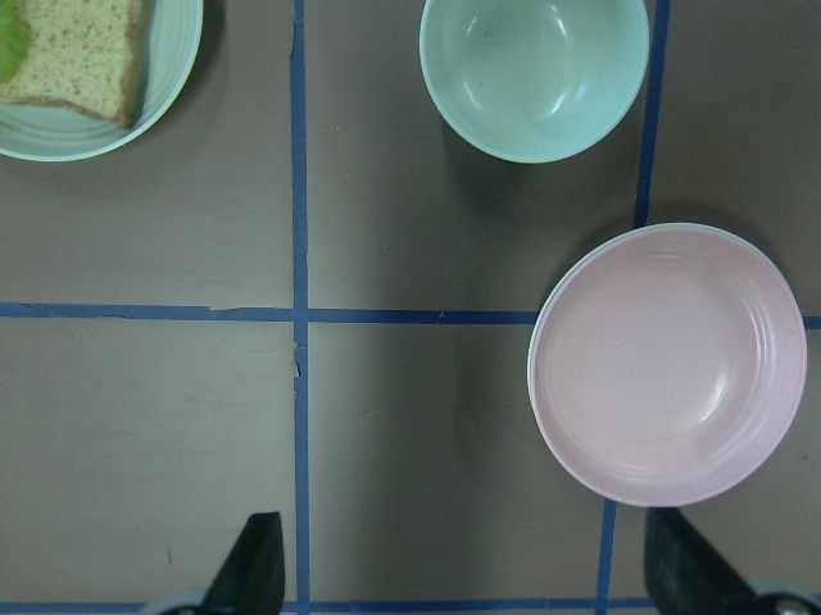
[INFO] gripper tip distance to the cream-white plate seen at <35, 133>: 15 in
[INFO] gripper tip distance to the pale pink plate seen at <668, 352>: 13 in
